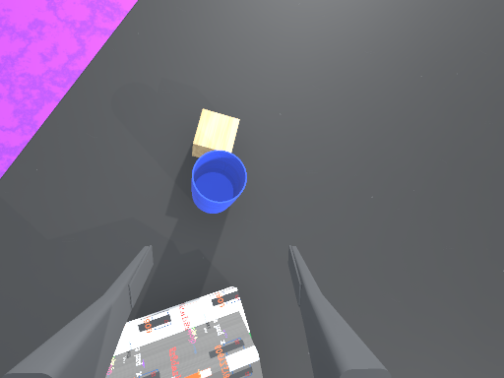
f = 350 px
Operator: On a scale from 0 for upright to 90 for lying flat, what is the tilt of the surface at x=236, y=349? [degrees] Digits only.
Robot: 34
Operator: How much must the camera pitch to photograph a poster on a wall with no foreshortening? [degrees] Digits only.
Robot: 73
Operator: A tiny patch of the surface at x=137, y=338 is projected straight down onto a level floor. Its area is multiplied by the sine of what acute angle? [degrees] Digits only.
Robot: 90
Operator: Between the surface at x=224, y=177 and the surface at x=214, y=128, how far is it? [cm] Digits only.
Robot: 4.7
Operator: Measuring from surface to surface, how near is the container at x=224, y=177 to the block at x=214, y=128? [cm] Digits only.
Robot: 0.9
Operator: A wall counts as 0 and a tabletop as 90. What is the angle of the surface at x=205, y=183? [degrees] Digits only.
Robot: 90
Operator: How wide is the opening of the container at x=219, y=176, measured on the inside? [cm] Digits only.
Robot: 3.9
